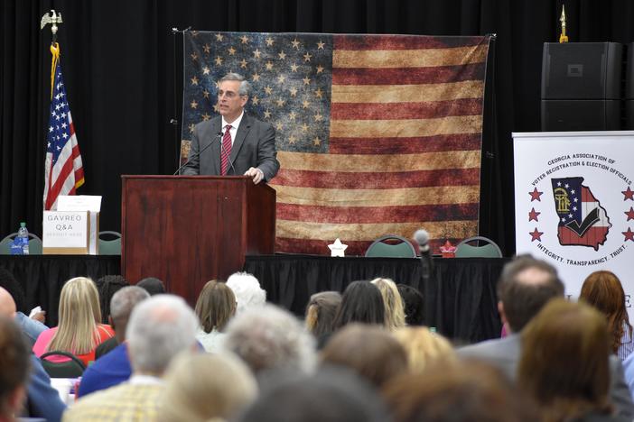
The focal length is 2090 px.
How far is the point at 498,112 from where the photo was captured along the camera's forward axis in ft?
67.5

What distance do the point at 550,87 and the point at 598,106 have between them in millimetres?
444

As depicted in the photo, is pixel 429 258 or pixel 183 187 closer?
pixel 429 258

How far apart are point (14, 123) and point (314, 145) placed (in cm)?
311

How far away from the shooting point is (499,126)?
20625mm

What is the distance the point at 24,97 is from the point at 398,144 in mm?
3884

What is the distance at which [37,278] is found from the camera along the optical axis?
13.8m

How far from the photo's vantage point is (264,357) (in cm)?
400

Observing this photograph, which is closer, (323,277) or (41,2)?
(323,277)

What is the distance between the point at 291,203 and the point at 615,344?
11577mm

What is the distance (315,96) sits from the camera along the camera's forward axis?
20.0 m

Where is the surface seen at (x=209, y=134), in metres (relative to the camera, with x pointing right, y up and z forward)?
(-0.78, 0.55, 15.20)

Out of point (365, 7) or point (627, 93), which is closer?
point (627, 93)

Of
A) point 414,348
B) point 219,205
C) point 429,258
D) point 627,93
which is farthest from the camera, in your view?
point 627,93

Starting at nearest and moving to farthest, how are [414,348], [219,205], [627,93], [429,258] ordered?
[414,348]
[429,258]
[219,205]
[627,93]

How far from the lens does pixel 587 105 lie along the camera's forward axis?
17484mm

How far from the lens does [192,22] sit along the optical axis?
20969 mm

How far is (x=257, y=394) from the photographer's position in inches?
98.6

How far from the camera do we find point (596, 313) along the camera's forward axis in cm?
440

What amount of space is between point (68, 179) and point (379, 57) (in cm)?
319

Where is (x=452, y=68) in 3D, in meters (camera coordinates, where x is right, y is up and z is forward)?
(1.27, 1.34, 19.64)

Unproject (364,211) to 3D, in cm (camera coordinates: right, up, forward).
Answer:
(45, 0, 1992)

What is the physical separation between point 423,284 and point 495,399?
11171 millimetres
